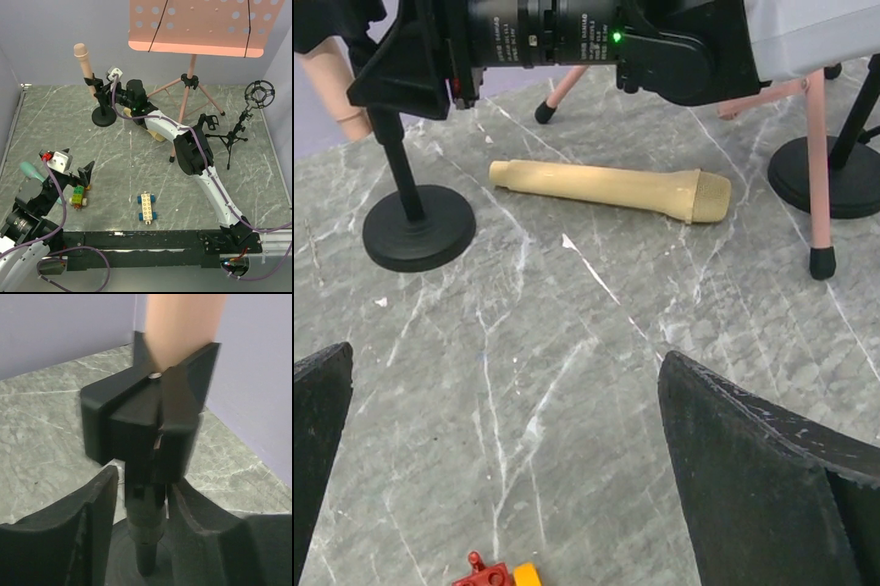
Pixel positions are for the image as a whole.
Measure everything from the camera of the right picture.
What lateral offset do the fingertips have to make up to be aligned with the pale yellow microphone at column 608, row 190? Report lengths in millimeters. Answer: Right 81 millimeters.
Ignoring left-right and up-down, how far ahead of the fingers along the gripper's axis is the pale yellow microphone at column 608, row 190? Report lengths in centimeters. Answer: About 31.5 centimeters.
